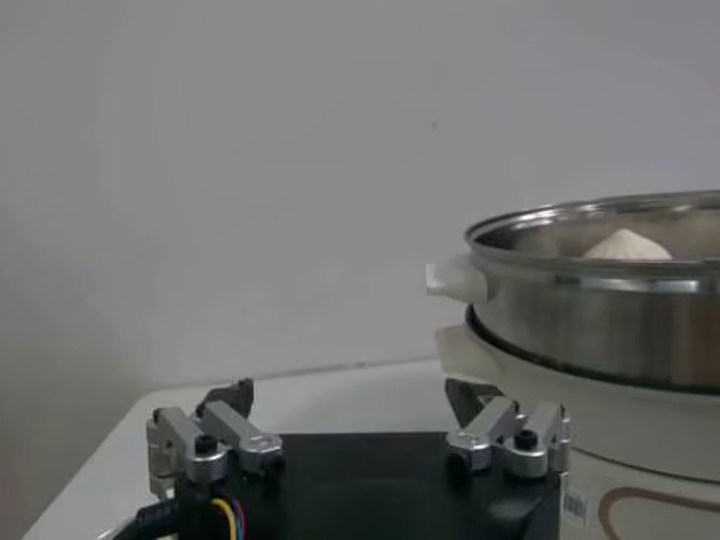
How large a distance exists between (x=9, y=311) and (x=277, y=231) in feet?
1.397

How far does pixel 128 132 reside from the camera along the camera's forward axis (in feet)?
2.070

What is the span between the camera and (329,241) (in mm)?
681

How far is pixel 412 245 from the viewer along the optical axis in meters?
0.689

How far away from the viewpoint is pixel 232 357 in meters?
0.716

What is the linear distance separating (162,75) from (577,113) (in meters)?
0.546

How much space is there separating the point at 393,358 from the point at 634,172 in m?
0.416

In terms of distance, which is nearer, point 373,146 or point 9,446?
point 373,146

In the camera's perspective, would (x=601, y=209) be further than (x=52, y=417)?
No

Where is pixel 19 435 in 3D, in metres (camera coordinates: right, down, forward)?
(-0.549, 0.266, 0.729)

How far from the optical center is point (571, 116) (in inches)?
25.89

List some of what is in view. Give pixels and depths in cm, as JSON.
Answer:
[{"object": "steamer", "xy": [629, 317], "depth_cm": 27.2}]

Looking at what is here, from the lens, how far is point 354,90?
63.5 cm

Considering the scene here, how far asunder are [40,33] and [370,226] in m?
0.501

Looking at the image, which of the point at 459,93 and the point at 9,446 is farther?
the point at 9,446

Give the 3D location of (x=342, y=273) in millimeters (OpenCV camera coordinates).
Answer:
(-27, 6, 694)

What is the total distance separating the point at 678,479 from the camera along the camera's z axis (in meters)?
0.284

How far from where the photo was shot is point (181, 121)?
63.1 cm
